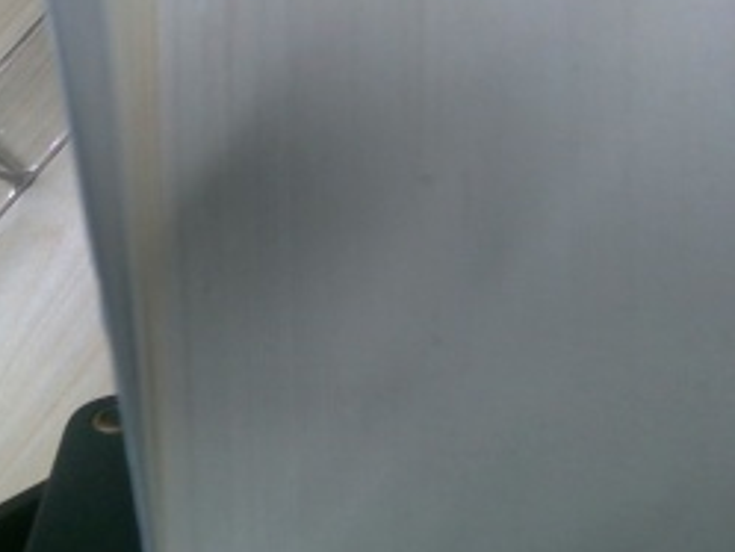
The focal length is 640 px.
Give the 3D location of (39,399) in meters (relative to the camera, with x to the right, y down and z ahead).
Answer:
(-0.154, 0.059, 0.284)

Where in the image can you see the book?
(450,214)

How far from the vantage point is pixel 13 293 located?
27.9 cm

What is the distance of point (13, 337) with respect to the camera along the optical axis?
28.0 cm

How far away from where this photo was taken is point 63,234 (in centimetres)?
28.2

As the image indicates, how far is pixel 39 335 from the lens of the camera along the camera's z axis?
0.926 feet

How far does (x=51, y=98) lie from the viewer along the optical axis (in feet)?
0.908

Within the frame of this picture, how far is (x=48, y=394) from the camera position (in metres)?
0.284

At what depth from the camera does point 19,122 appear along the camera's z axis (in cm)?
27.5

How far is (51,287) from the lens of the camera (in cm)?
28.2
